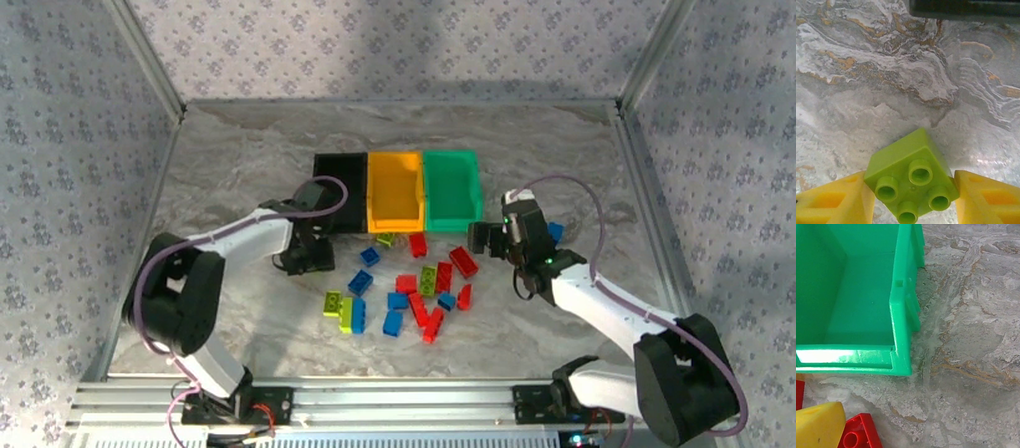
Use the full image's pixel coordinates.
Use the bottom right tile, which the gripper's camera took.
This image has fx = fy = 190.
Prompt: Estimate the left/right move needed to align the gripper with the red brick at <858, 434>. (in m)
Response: The arm's lateral step to align the jaws with the red brick at <858, 434> is 0.065 meters left.

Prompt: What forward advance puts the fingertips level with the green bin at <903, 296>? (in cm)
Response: Along the gripper's pointing direction, the green bin at <903, 296> lies ahead of the fingertips by 6.4 centimeters.

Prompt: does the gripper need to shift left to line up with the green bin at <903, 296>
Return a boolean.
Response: True

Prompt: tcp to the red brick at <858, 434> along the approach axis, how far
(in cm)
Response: The red brick at <858, 434> lies ahead of the gripper tips, along the gripper axis, by 3.6 centimeters.

